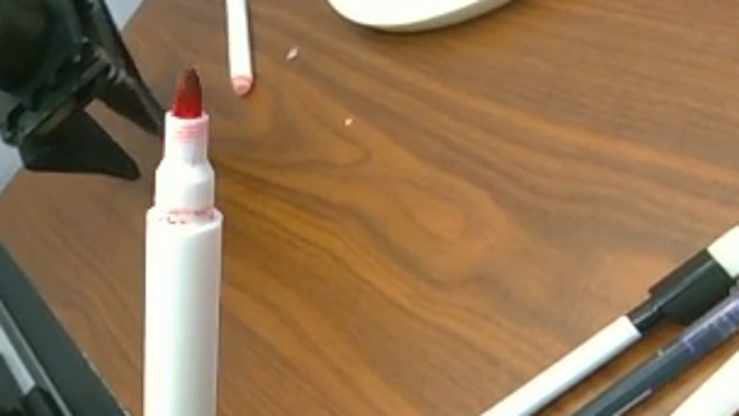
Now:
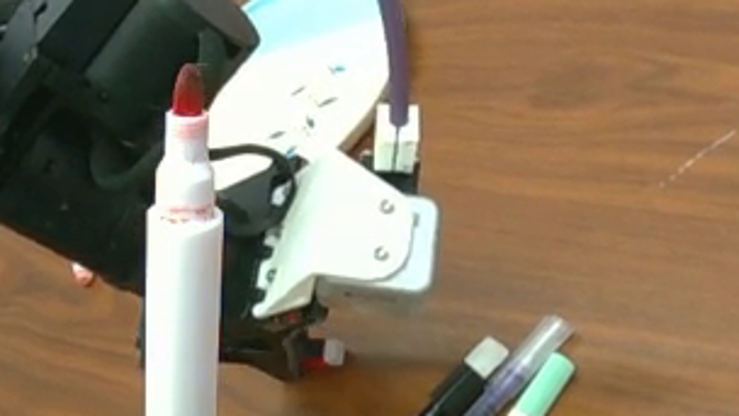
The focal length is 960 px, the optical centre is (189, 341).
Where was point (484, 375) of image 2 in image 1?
[734, 273]
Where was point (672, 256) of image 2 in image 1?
out of view
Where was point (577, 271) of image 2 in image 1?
out of view
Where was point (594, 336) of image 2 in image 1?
out of view
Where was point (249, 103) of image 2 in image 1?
out of view
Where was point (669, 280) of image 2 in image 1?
out of view
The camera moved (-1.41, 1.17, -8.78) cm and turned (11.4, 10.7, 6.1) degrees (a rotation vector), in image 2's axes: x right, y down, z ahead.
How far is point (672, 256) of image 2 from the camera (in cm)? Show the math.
Match in image 1: out of view, so can't triangulate
Estimated depth ≈ 40.6 cm
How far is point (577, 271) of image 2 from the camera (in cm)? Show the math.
Match in image 1: out of view, so can't triangulate
Estimated depth ≈ 43.2 cm
